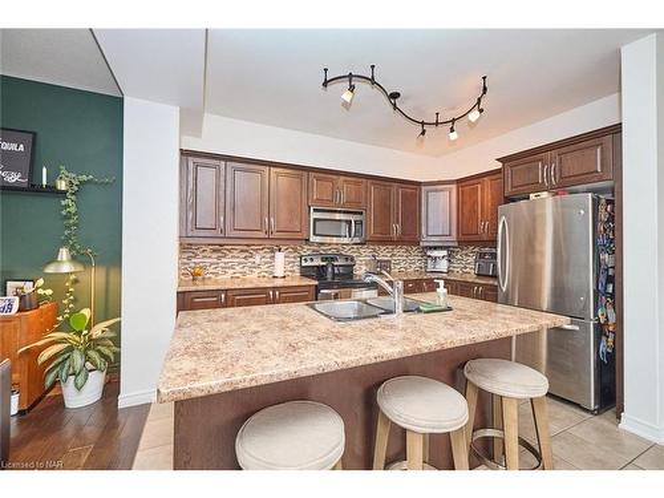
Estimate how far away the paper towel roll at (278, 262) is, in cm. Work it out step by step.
Endpoints: (279, 250), (279, 278)
Real size ≈ 32.4 cm
Apparent size = 278 − 250 = 28 px
Focal length ≈ 300 px
Distance = focal length × real size ÷ apparent size = 300 × 32.4 ÷ 28 = 347.1 cm
